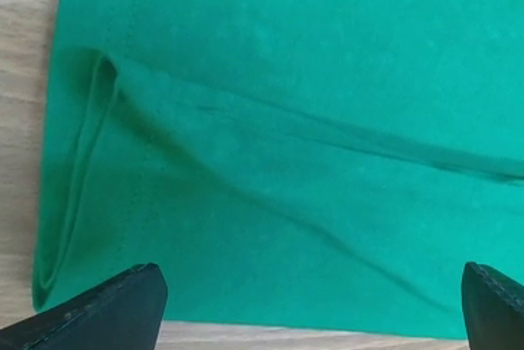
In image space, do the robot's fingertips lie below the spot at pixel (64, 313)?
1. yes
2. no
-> 2. no
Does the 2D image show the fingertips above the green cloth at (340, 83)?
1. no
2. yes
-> 1. no
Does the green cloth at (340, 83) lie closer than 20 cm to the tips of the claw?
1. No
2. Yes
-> 2. Yes
